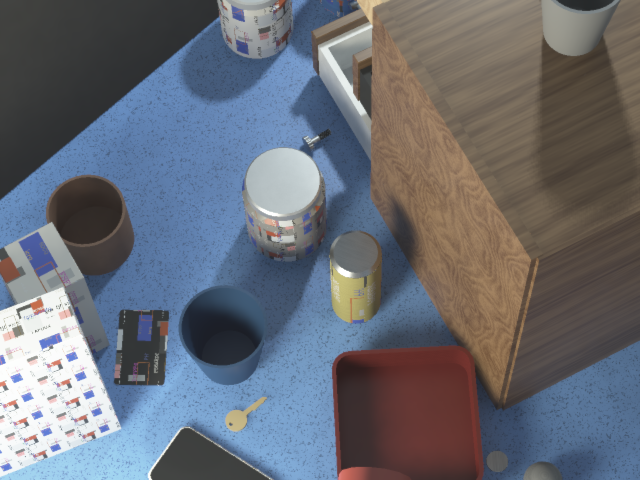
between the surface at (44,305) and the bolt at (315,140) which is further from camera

bolt at (315,140)

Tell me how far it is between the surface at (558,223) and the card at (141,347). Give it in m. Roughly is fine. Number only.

0.6

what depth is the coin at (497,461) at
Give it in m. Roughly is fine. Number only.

1.7

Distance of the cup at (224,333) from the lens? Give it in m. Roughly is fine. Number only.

1.8

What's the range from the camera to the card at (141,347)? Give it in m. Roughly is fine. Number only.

1.8

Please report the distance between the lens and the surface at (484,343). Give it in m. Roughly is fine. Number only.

1.7

